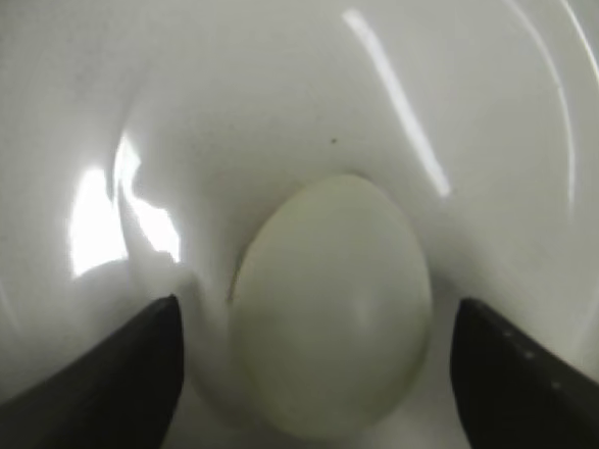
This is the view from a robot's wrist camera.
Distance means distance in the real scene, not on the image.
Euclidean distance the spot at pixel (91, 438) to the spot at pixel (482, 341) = 7.3 centimeters
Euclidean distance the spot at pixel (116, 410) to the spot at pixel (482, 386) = 7.0 centimeters
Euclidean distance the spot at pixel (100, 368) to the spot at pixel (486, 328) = 7.2 centimeters
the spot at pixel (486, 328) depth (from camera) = 10.1 centimeters
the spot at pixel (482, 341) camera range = 10.2 centimeters
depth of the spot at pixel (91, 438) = 7.7 centimeters
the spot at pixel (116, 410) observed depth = 8.7 centimeters
